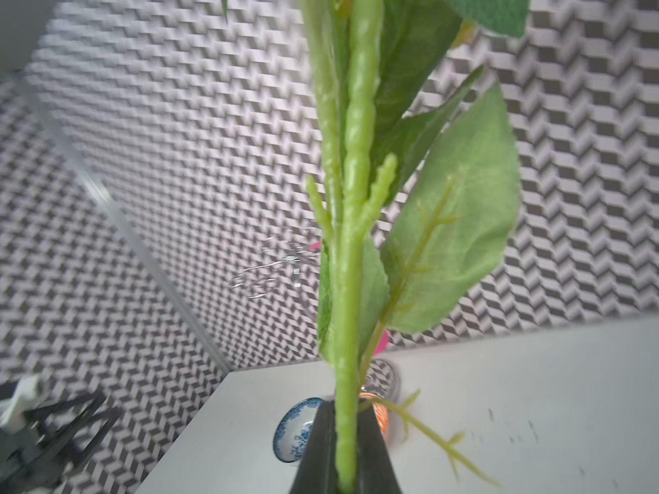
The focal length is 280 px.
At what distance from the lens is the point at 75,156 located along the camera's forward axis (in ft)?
2.429

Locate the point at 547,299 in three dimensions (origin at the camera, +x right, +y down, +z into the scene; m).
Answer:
(0.395, 0.090, 0.501)

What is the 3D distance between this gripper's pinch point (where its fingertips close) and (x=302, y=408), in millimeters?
506

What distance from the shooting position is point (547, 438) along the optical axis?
0.355m

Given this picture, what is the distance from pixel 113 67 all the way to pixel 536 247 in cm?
89.3

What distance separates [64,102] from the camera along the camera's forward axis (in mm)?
682

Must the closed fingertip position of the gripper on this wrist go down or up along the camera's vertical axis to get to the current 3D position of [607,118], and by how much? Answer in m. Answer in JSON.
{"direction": "up", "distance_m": 0.216}

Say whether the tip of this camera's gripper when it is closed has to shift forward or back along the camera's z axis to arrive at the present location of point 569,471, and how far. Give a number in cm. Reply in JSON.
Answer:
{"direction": "forward", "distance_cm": 22.5}

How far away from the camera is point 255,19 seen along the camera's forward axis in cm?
47.0

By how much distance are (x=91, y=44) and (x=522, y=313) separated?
1008 millimetres

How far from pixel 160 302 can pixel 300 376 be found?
510 millimetres

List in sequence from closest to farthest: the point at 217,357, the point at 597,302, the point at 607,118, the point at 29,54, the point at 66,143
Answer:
the point at 607,118
the point at 597,302
the point at 29,54
the point at 66,143
the point at 217,357

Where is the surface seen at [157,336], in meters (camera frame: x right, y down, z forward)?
(-0.522, 0.257, 0.824)

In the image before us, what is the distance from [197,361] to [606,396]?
99.4cm

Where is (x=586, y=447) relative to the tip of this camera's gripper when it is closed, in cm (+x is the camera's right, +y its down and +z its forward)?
(31.3, 17.5, 23.6)

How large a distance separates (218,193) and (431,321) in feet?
2.113

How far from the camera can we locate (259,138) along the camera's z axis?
1.820ft

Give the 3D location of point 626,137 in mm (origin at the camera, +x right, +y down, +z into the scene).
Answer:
(402, -140, 380)

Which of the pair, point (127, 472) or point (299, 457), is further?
point (127, 472)

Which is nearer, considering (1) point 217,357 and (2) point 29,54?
(2) point 29,54

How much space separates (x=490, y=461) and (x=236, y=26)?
0.734m

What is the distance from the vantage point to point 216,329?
0.871 m

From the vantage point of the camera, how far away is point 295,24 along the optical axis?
45.6 centimetres

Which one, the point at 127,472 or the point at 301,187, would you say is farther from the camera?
the point at 127,472

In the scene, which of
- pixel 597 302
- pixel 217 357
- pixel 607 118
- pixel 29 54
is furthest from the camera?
pixel 217 357

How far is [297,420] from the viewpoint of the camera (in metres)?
0.528

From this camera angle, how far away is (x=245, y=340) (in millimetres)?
842
